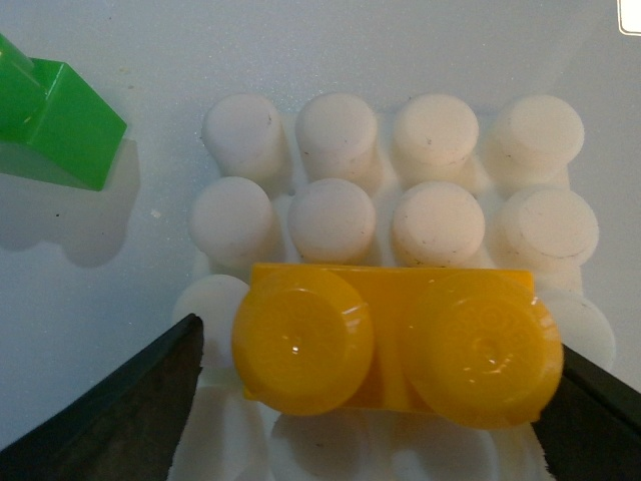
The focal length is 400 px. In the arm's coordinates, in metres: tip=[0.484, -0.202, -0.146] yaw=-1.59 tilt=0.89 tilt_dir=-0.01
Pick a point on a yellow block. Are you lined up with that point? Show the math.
Yellow block: at (459, 345)
Spot straight below the gripper: (354, 329)
Gap right in the image ≈ 0.015 m
Gap up in the image ≈ -0.008 m
Image right, in the arm's axes = (cos(yaw), sin(yaw)) = (cos(-1.59), sin(-1.59)) = (-0.019, -1.000)
Image up, in the arm's axes = (-sin(yaw), cos(yaw)) = (1.000, -0.019)
Move = gap right × image right + gap up × image up = 0.015 × (-0.019, -1.000) + (-0.008) × (1.000, -0.019) = (-0.008, -0.015) m
New position = tip + move = (0.484, -0.202) + (-0.008, -0.015) = (0.476, -0.217) m
Length of the move = √((-0.008)² + (-0.015)²) = 0.017 m
Lined up (within 0.02 m)? 0.017 < 0.02, so yes
